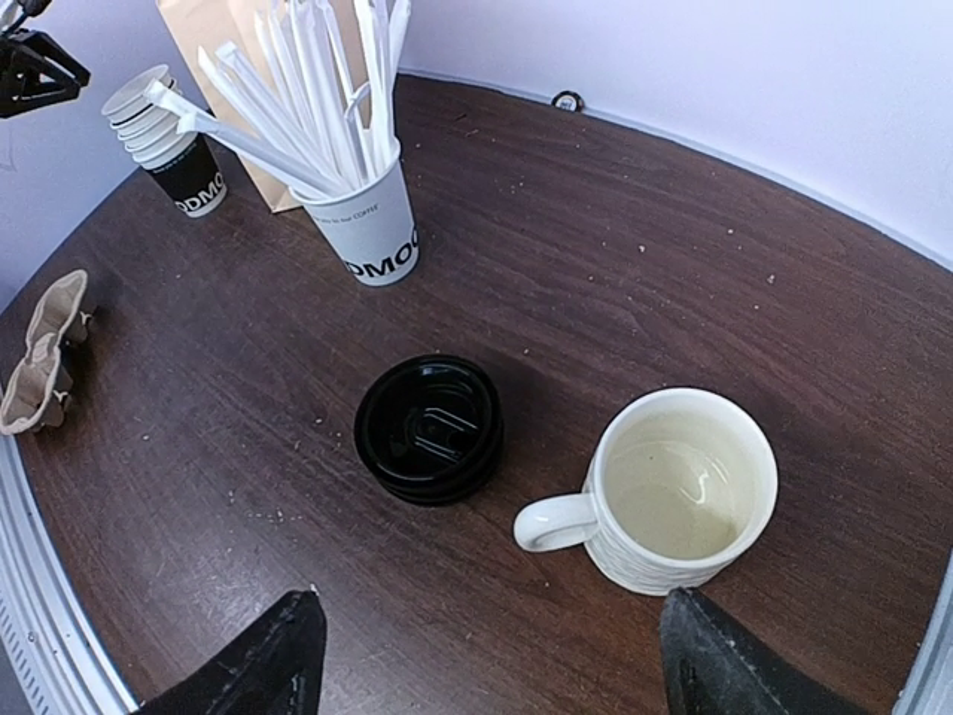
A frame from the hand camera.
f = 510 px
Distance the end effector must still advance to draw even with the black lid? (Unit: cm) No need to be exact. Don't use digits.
twenty centimetres
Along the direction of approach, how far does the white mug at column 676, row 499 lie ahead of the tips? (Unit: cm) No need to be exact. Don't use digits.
sixteen centimetres
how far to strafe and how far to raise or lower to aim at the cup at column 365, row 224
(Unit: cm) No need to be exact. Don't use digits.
nine centimetres left / three centimetres up
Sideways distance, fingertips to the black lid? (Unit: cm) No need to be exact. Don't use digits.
four centimetres left
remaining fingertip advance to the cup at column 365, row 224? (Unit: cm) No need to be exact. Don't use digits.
thirty centimetres
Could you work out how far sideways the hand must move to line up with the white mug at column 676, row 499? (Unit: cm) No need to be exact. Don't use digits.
twelve centimetres right
